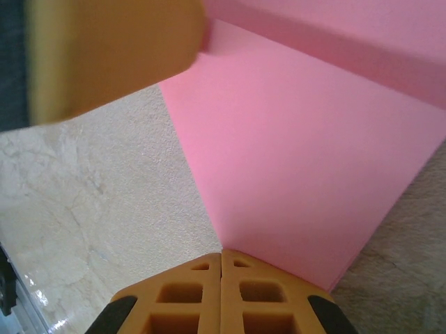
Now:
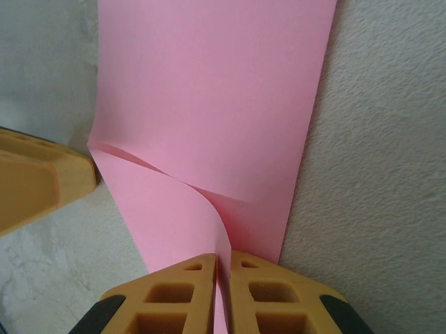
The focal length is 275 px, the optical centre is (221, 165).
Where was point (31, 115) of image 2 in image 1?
out of view
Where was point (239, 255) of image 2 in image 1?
on the gripper
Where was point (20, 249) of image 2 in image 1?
[15, 136]
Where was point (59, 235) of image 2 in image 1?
[71, 122]
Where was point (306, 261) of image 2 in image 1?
moved
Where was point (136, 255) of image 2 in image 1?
[186, 155]
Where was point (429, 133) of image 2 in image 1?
out of view
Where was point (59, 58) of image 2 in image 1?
out of view
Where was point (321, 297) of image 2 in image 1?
on the gripper
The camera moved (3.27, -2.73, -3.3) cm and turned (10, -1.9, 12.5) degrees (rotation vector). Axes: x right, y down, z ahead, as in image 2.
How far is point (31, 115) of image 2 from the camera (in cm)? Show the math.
Match in image 1: out of view, so can't triangulate
Depth: about 17.6 cm
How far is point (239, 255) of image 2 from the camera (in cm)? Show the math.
Match in image 1: it moves with the camera, so can't triangulate
Depth: about 8.7 cm
